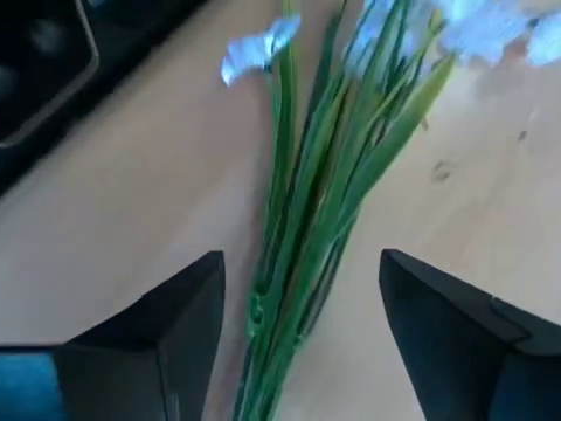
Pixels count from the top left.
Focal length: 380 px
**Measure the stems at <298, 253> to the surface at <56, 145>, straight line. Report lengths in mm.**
94 mm

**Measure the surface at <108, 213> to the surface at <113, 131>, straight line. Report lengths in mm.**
31 mm

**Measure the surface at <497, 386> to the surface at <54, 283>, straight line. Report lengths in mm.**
122 mm

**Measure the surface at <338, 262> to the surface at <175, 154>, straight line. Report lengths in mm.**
74 mm

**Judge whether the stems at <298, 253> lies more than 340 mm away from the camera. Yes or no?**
No

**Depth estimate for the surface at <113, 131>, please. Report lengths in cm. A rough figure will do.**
14 cm

